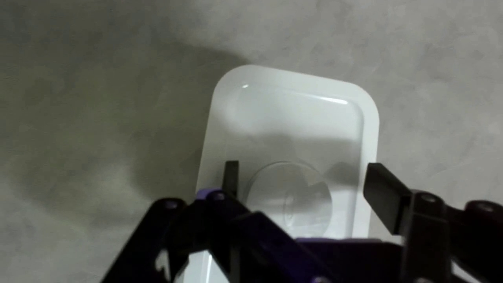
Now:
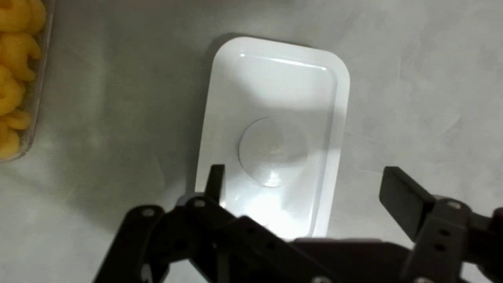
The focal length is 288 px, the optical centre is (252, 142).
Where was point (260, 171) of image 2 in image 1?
hidden
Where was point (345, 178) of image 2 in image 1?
hidden
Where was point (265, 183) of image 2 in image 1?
hidden
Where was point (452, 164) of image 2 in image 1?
out of view
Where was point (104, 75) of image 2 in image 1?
hidden
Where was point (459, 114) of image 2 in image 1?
out of view
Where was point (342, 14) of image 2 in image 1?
[465, 139]
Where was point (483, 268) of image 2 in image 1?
on the gripper
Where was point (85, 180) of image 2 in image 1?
hidden
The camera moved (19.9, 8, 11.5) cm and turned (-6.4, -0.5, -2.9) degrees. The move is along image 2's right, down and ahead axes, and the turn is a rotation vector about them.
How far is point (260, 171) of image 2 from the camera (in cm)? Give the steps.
In image 1: hidden, so can't triangulate
Depth by eye ≈ 25.1 cm
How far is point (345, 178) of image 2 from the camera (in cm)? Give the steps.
In image 1: hidden, so can't triangulate
Depth by eye ≈ 26.0 cm
